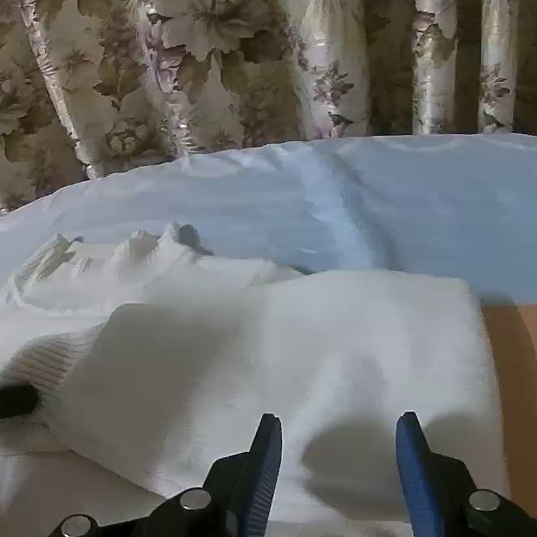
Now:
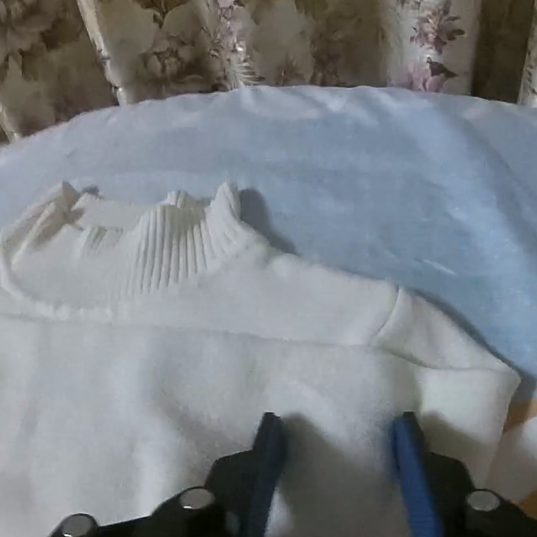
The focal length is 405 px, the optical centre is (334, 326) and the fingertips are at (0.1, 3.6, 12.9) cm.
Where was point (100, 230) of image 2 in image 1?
[88, 260]
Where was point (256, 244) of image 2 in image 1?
[188, 251]
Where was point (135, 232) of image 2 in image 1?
[113, 259]
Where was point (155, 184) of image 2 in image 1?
[124, 231]
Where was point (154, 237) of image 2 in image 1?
[125, 259]
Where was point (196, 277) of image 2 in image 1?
[153, 276]
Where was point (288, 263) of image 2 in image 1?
[208, 260]
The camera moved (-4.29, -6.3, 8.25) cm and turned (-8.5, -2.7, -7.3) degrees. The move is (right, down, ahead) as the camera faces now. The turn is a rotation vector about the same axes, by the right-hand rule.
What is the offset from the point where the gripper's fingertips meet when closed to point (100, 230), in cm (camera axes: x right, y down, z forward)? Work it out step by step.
Same point in image 1: (88, 260)
Lens distortion: too large to triangulate
Estimated depth ≈ 18.9 cm
Right of the camera ≈ -12.7 cm
Down from the camera ≈ -5.2 cm
Offset = (right, down, depth) − fingertips = (-12.7, -5.2, 18.9) − (0.1, 3.6, 12.9) = (-12.8, -8.8, 6.0) cm
If I closed now, would that point be between the fingertips? no
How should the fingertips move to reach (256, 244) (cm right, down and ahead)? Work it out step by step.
Same point in image 1: (188, 251)
Lens distortion: too large to triangulate
Estimated depth ≈ 16.7 cm
Right of the camera = (x − centre x) × depth ÷ focal length = (256 − 334) × 16.7 ÷ 405 = -3.2 cm
Down from the camera = (y − centre y) × depth ÷ focal length = (244 − 326) × 16.7 ÷ 405 = -3.4 cm
Offset = (right, down, depth) − fingertips = (-3.2, -3.4, 16.7) − (0.1, 3.6, 12.9) = (-3.3, -7.0, 3.8) cm
If I closed now, would that point be between the fingertips? no
